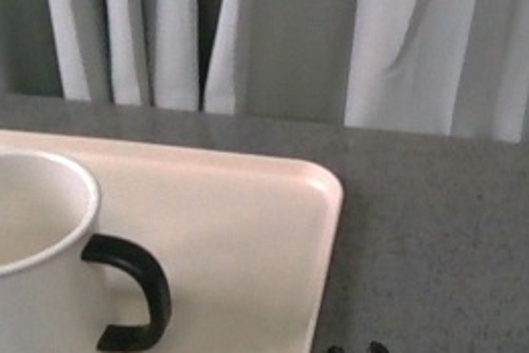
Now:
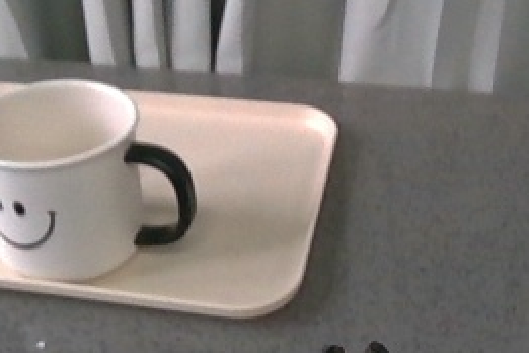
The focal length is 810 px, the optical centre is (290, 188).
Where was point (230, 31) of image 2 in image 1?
[220, 65]
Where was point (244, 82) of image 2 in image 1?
[236, 124]
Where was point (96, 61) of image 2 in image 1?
[69, 97]
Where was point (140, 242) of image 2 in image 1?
[105, 348]
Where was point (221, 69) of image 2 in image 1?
[211, 109]
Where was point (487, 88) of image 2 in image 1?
[514, 136]
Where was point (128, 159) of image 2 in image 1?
[87, 257]
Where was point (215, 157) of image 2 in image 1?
[200, 223]
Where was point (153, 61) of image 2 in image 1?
[133, 99]
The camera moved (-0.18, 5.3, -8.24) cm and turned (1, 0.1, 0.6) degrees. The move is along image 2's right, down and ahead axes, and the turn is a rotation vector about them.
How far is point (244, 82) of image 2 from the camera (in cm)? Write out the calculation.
In image 1: (236, 124)
Lens distortion: small
With the camera's turn undone = (236, 124) rotated by (-1, -0.1, -0.6) degrees = (234, 139)
Shift in y = 139 − 82 = 57 px
Pixels from centre = 139 − 188 = -49 px
Depth = (focal length × move down − pixels from centre × move ahead) / shift = (810 × 5.3 − (-49) × (-8.24)) / 57 = (4293 − 403.76) / 57 = 3889.24 / 57 = 68.2 cm
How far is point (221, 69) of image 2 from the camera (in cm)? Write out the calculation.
In image 1: (211, 109)
Lens distortion: small
With the camera's turn undone = (211, 109) rotated by (-1, -0.1, -0.6) degrees = (209, 124)
Shift in y = 124 − 69 = 55 px
Pixels from centre = 124 − 188 = -64 px
Depth = (focal length × move down − pixels from centre × move ahead) / shift = (810 × 5.3 − (-64) × (-8.24)) / 55 = (4293 − 527.36) / 55 = 3765.64 / 55 = 68.5 cm
